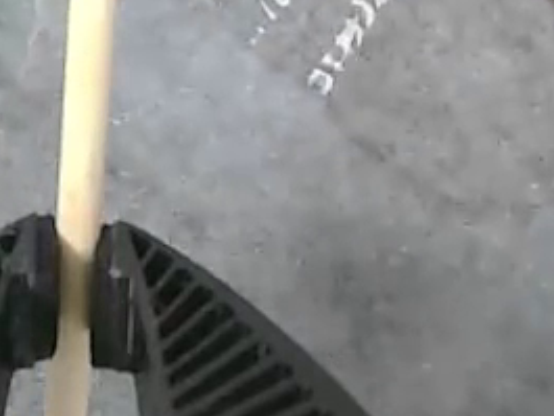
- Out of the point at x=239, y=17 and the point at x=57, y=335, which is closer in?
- The point at x=57, y=335 sits closer.
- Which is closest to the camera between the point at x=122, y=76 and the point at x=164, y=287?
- Going with the point at x=164, y=287.
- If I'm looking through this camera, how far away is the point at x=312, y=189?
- It's about 22.0 cm away.
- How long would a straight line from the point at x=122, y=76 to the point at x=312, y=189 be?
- Roughly 5.1 cm.
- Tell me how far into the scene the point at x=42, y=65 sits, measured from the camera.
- Roughly 21.5 cm.
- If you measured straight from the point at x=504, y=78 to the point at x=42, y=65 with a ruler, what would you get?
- Around 11.0 cm, point to point.
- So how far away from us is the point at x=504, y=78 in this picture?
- Somewhere near 23.2 cm.
